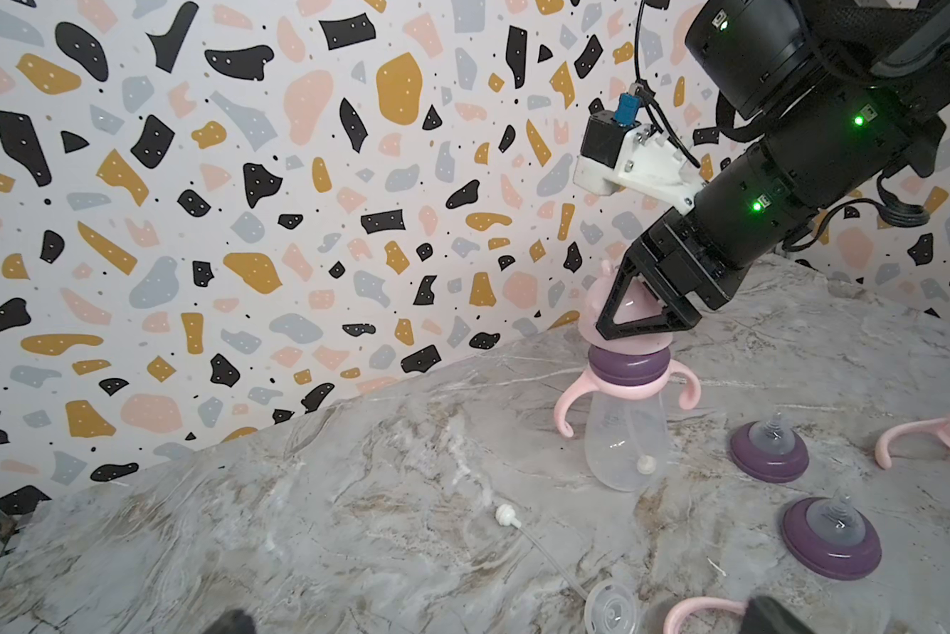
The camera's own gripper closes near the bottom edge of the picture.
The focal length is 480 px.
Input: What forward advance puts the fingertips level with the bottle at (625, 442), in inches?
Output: Approx. 12.8 inches.
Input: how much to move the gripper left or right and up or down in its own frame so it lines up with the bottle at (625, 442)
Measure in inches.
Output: 5.3 inches right and 7.7 inches down.
